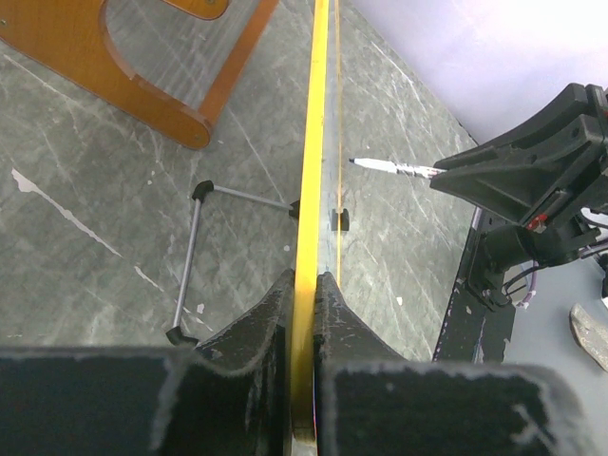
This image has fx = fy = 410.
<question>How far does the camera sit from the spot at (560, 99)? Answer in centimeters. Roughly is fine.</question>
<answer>28</answer>
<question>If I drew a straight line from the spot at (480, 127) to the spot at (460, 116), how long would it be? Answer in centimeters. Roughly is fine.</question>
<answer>5</answer>
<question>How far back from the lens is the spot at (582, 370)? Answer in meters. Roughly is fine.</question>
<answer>0.66</answer>
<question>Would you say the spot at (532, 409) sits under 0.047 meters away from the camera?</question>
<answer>yep</answer>
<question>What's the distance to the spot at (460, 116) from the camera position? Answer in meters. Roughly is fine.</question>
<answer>0.80</answer>
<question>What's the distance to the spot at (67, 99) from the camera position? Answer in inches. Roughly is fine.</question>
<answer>14</answer>
